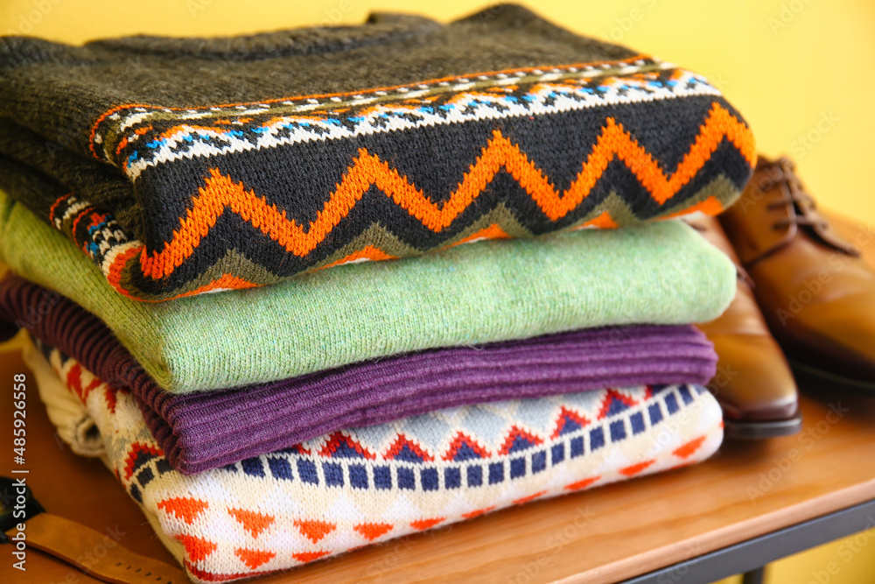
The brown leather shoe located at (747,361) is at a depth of 0.81 m.
